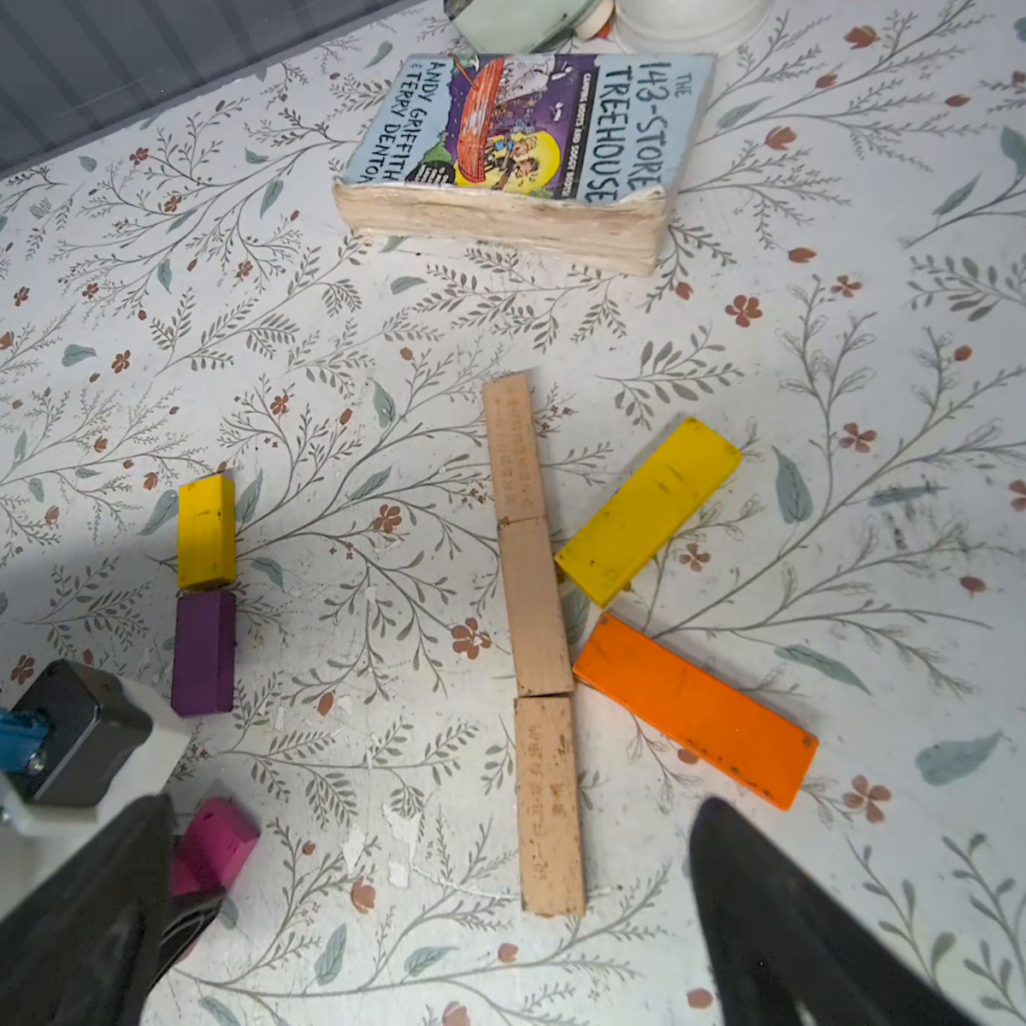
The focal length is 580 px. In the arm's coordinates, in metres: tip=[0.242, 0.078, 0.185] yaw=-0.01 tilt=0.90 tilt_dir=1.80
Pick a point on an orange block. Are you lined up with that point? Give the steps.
Orange block: at (697, 710)
Where the gripper would land if lowered straight down: (548, 792)
Error right in the picture ≈ 0.062 m
Error up in the picture ≈ 0.030 m
Picture right, in the arm's axes = (cos(yaw), sin(yaw)) = (cos(-0.01), sin(-0.01)) = (1.000, -0.010)
Picture up, in the arm's axes = (-sin(yaw), cos(yaw)) = (0.010, 1.000)
Move = error right × picture right + error up × picture up = 0.062 × (1.000, -0.010) + 0.030 × (0.010, 1.000) = (0.062, 0.029) m
New position = tip + move = (0.242, 0.078) + (0.062, 0.029) = (0.304, 0.107) m
Length of the move = √(0.062² + 0.029²) = 0.068 m
Lined up (within 0.02 m)? 0.068 ≥ 0.02, so no
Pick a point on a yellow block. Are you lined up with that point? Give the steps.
Yellow block: at (648, 511)
Where the gripper would land if lowered straight down: (548, 792)
Error right in the picture ≈ 0.054 m
Error up in the picture ≈ 0.111 m
Picture right, in the arm's axes = (cos(yaw), sin(yaw)) = (cos(-0.01), sin(-0.01)) = (1.000, -0.010)
Picture up, in the arm's axes = (-sin(yaw), cos(yaw)) = (0.010, 1.000)
Move = error right × picture right + error up × picture up = 0.054 × (1.000, -0.010) + 0.111 × (0.010, 1.000) = (0.055, 0.110) m
New position = tip + move = (0.242, 0.078) + (0.055, 0.110) = (0.297, 0.188) m
Length of the move = √(0.055² + 0.110²) = 0.123 m
Lined up (within 0.02 m)? 0.123 ≥ 0.02, so no
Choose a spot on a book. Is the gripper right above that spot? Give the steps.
Book: at (527, 132)
Where the gripper would land if lowered straight down: (548, 792)
Error right in the picture ≈ 0.014 m (measured in the arm's xy plane; from this camera angle, the point appears left of the landing spot)
Error up in the picture ≈ 0.326 m
Picture right, in the arm's axes = (cos(yaw), sin(yaw)) = (cos(-0.01), sin(-0.01)) = (1.000, -0.010)
Picture up, in the arm's axes = (-sin(yaw), cos(yaw)) = (0.010, 1.000)
Move = error right × picture right + error up × picture up = 0.014 × (1.000, -0.010) + 0.326 × (0.010, 1.000) = (0.017, 0.326) m
New position = tip + move = (0.242, 0.078) + (0.017, 0.326) = (0.259, 0.404) m
Length of the move = √(0.017² + 0.326²) = 0.326 m
Lined up (within 0.02 m)? 0.326 ≥ 0.02, so no
